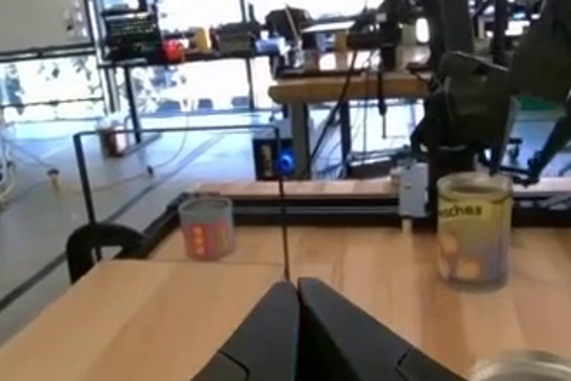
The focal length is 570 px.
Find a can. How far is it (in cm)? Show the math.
Location: (472, 192)
Opposite edges: (474, 173), (474, 284)
Apparent size = 284 - 173 = 111 px
True size ≈ 10.5 cm
Depth = focal length * true size / apparent size = 570 * 10.5 / 111 = 53.9 cm
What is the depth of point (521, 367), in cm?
27.0
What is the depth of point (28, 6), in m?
3.926
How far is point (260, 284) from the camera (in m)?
0.492
